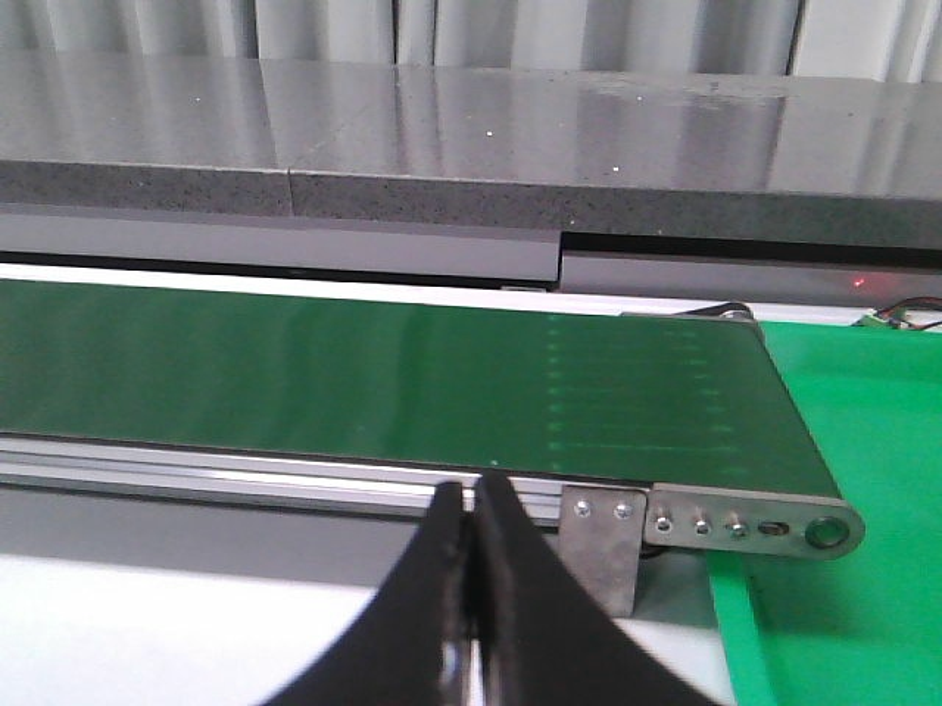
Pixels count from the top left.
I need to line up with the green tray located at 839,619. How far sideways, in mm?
right 157

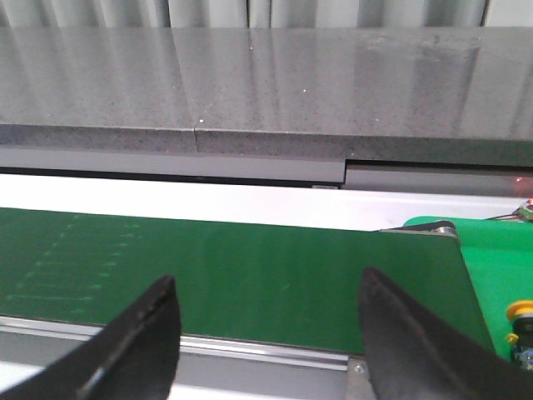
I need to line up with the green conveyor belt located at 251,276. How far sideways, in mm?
left 15

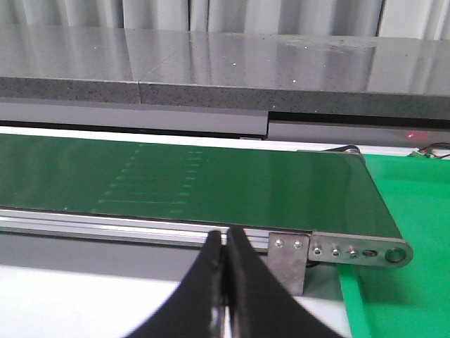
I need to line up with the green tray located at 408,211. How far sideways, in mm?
right 228

